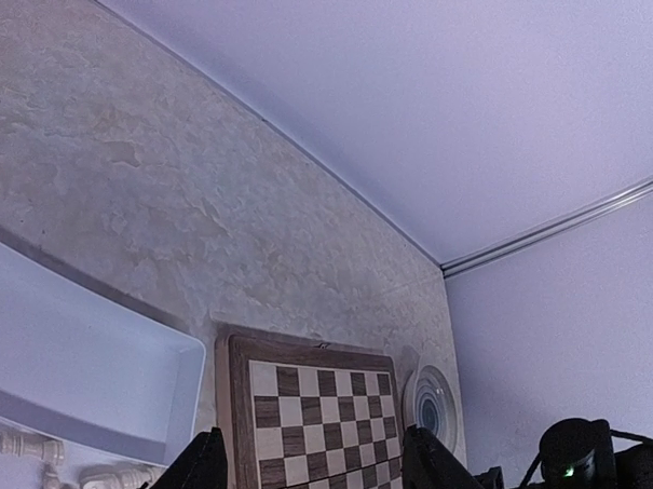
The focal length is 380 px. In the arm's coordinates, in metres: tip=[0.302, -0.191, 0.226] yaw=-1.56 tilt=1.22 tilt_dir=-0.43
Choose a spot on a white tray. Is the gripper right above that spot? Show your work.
White tray: pixel (62, 362)
Where the gripper would land: (80, 442)
Error right in the picture ≈ -0.023 m
Error up in the picture ≈ 0.054 m
Picture right, in the arm's axes = (cos(yaw), sin(yaw)) = (cos(-1.56), sin(-1.56)) = (0.011, -1.000)
Picture up, in the arm's axes = (-sin(yaw), cos(yaw)) = (1.000, 0.011)
Move = error right × picture right + error up × picture up = -0.023 × (0.011, -1.000) + 0.054 × (1.000, 0.011) = (0.054, 0.024) m
Goal = tip + move = (0.302, -0.191) + (0.054, 0.024) = (0.356, -0.167) m
Distance to move = √(0.054² + 0.024²) = 0.059 m
Lined up (within 0.02 m)? 0.059 ≥ 0.02, so no
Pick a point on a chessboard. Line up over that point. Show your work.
Chessboard: pixel (311, 423)
Where the gripper would land: (80, 442)
Error right in the picture ≈ 0.219 m
Error up in the picture ≈ 0.045 m
Picture right, in the arm's axes = (cos(yaw), sin(yaw)) = (cos(-1.56), sin(-1.56)) = (0.011, -1.000)
Picture up, in the arm's axes = (-sin(yaw), cos(yaw)) = (1.000, 0.011)
Move = error right × picture right + error up × picture up = 0.219 × (0.011, -1.000) + 0.045 × (1.000, 0.011) = (0.047, -0.219) m
Goal = tip + move = (0.302, -0.191) + (0.047, -0.219) = (0.349, -0.410) m
Distance to move = √(0.047² + (-0.219)²) = 0.224 m
Already lined up (within 0.02 m)? 0.224 ≥ 0.02, so no
